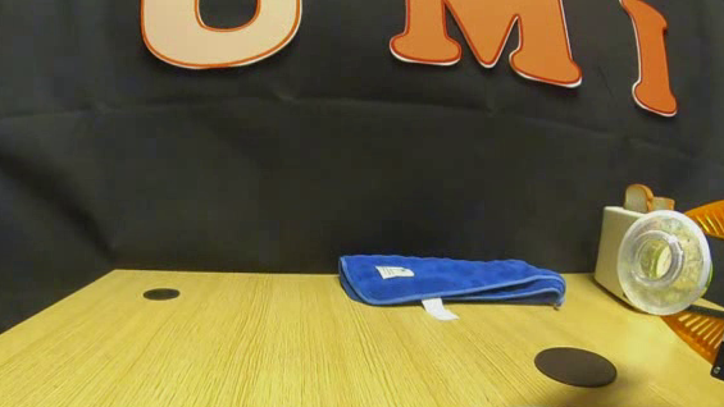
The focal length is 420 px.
The point at <447, 286> appears at a camera distance of 60.6cm.
The estimated depth of the point at <360, 7> from the camera is 62.7cm.
The point at <360, 7> and the point at <401, 297> sit about 53.3cm from each other.
In the depth comparison of the point at <162, 356> and the point at <372, 183>, the closer one is the point at <162, 356>.
The straight-line distance between the point at <162, 356> and the point at <447, 286> is 42.2cm.
The range from the camera to the point at <401, 297> is 59.1cm.
